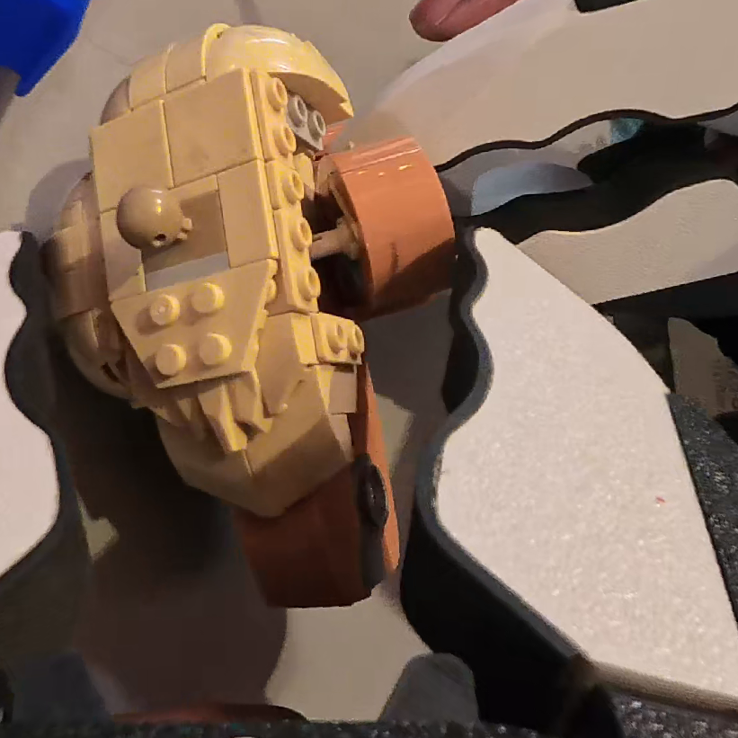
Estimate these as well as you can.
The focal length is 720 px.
pixel column 729, row 66 z distance from camera	14.6 centimetres
lens-to-pixel column 194, row 412 distance	11.5 centimetres
straight-line distance pixel column 353, row 687 to pixel column 158, row 715	5.7 centimetres
measured depth of pixel column 158, row 715	14.9 centimetres
pixel column 379, row 493 vs pixel column 353, row 687 nearer camera	pixel column 379, row 493
range pixel column 194, row 412 to pixel column 729, row 66	12.1 centimetres
